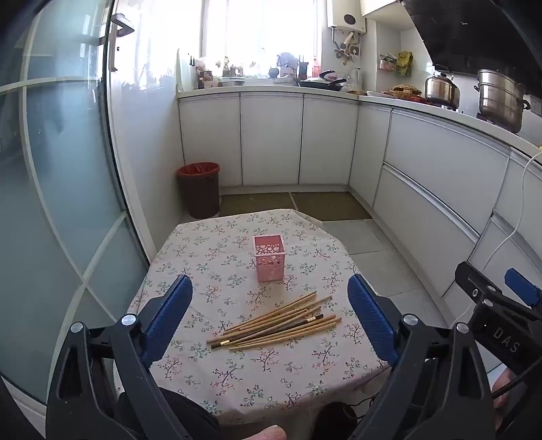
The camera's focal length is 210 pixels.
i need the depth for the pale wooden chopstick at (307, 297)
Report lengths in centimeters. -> Roughly 48.6 centimetres from the viewpoint.
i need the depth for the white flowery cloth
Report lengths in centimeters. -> Roughly 29.8 centimetres from the viewpoint.
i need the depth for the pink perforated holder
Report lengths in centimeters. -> Roughly 50.8 centimetres from the viewpoint.
